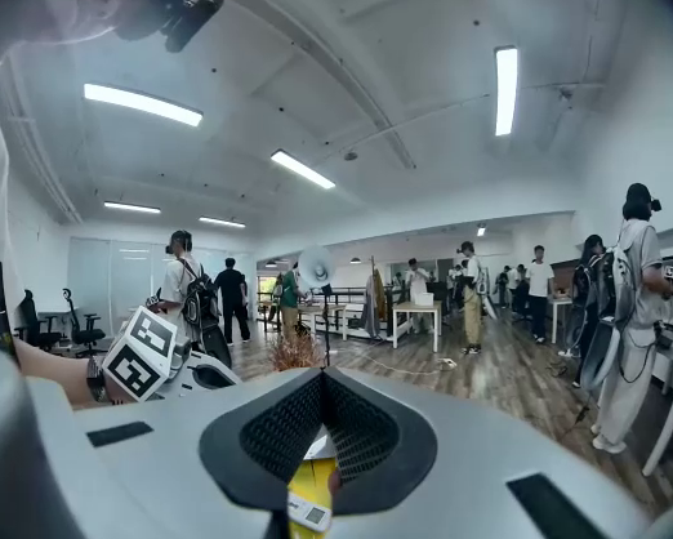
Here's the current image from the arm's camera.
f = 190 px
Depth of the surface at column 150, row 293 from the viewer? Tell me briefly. Approximately 3.80 m.
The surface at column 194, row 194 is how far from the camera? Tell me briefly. Roughly 4.15 m from the viewpoint.
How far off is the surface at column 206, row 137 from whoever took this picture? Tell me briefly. Depth: 2.55 m.
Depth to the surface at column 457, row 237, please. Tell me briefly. Roughly 5.82 m from the viewpoint.
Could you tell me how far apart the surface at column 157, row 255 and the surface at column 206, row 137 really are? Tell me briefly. Around 3.52 m, point to point.
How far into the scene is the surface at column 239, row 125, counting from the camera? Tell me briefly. I'd say 2.46 m.
